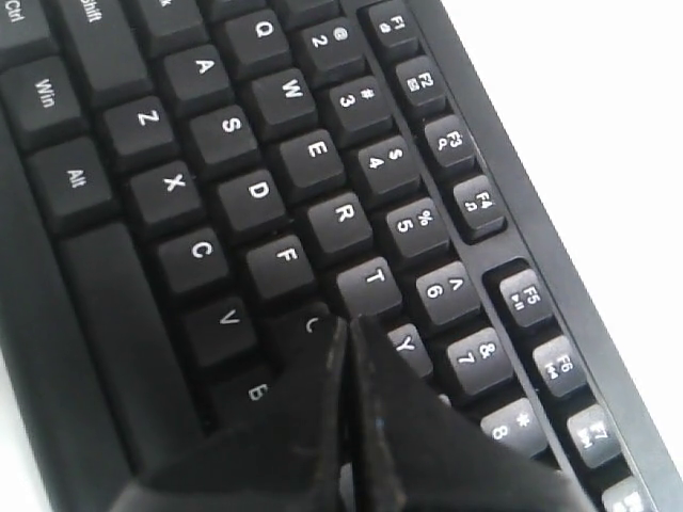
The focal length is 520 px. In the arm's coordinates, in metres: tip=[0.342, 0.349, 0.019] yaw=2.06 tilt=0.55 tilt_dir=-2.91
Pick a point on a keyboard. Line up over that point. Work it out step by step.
Keyboard: pixel (233, 171)
Where the gripper would land: (339, 377)
Gap right in the picture ~ -0.028 m
Gap up in the picture ~ 0.052 m
Picture right, in the arm's axes = (cos(yaw), sin(yaw)) = (cos(2.06), sin(2.06)) = (-0.470, 0.883)
Picture up, in the arm's axes = (-sin(yaw), cos(yaw)) = (-0.883, -0.470)
Move = gap right * picture right + gap up * picture up = -0.028 * (-0.470, 0.883) + 0.052 * (-0.883, -0.470) = (-0.033, -0.049) m
Goal = tip + move = (0.342, 0.349) + (-0.033, -0.049) = (0.309, 0.300) m
Distance to move = sqrt((-0.033)**2 + (-0.049)**2) = 0.059 m
Already lined up (within 0.02 m)? 0.059 >= 0.02, so no
